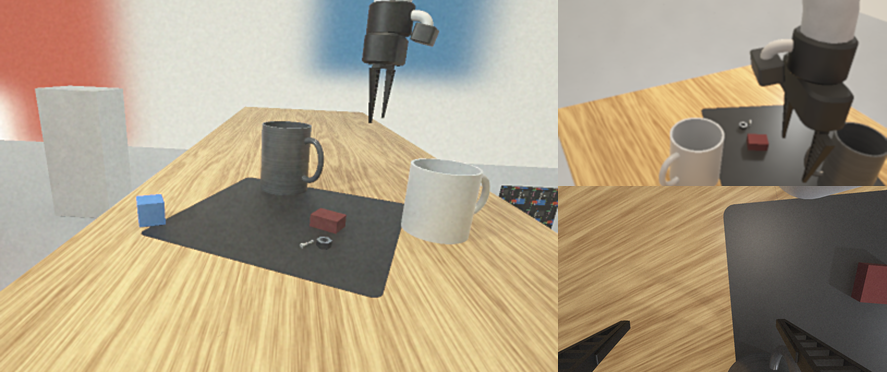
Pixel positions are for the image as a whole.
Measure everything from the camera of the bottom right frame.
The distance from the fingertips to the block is 8 in.
